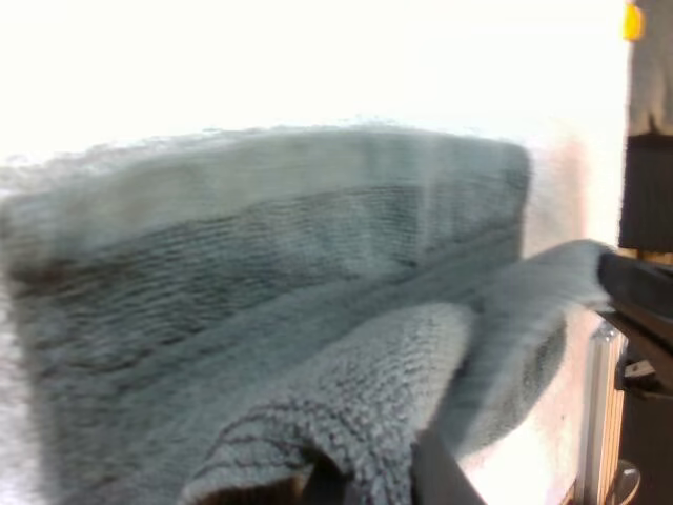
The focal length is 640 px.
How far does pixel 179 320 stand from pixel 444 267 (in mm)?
106

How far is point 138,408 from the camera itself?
0.10 meters

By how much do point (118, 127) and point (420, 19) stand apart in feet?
0.45

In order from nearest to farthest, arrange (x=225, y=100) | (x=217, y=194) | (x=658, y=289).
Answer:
(x=217, y=194) → (x=225, y=100) → (x=658, y=289)

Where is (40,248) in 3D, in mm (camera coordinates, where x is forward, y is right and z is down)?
(83, -40, -2)

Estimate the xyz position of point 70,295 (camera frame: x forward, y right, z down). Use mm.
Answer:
(87, -38, 4)

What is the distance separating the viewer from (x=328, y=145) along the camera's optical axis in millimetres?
140

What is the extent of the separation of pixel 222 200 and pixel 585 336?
45.0 cm

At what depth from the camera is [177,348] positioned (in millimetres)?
103

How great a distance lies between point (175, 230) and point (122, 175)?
0.01 m

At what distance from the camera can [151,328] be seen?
0.10 metres

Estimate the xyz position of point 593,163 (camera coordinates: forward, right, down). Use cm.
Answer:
(47.7, 18.0, -7.5)

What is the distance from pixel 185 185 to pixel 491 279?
14.8 centimetres

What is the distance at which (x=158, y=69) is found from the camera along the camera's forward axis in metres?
0.14

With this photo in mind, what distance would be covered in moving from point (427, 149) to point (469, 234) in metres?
0.04

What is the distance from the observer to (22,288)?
0.08m

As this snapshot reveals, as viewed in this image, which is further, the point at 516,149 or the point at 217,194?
the point at 516,149

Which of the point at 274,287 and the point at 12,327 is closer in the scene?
the point at 12,327

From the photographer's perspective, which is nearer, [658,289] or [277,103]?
[277,103]

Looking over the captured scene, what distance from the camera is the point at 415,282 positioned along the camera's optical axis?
0.18m

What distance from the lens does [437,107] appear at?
0.25 meters

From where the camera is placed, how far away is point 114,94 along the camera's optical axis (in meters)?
0.13

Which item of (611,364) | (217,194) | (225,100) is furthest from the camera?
(611,364)
